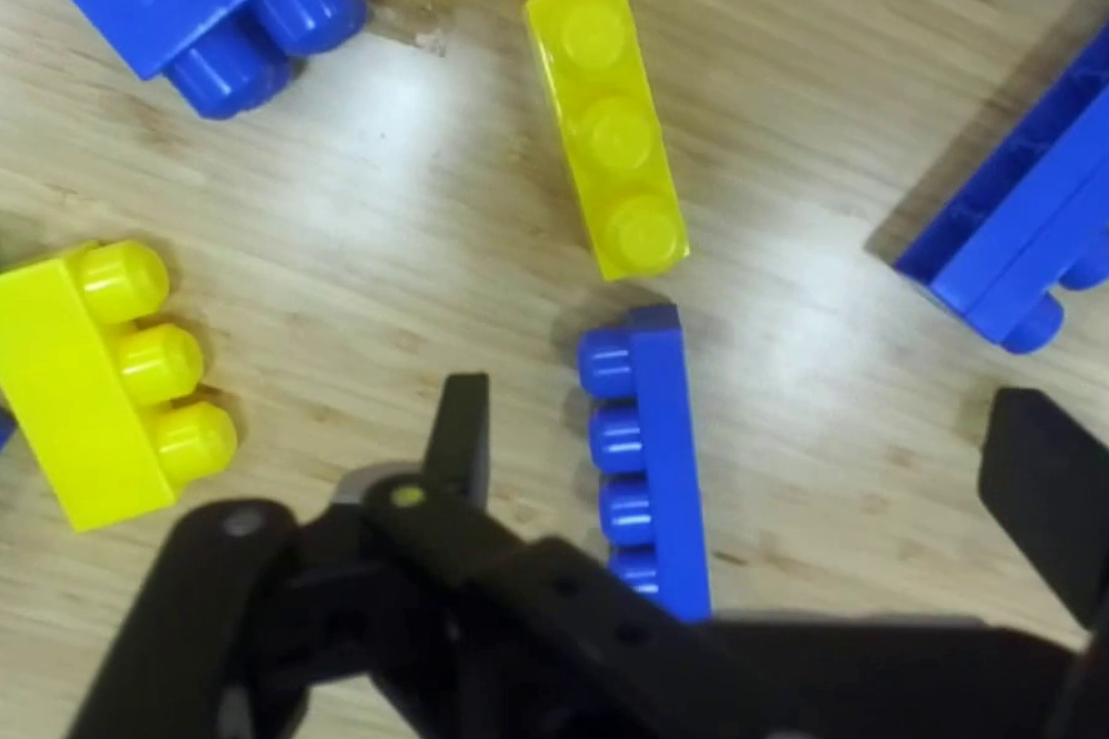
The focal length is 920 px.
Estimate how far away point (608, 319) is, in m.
0.352
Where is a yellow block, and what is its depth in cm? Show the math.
Location: (93, 374)
Edge pixels: (49, 257), (157, 507)
Apparent span = sqrt((157 - 49)^2 + (507 - 257)^2) = 272 px
Physical span: about 9.5 cm
Distance = focal length * physical span / apparent span = 920 * 9.5 / 272 = 32.1 cm
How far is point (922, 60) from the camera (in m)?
0.335
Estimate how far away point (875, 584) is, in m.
0.399
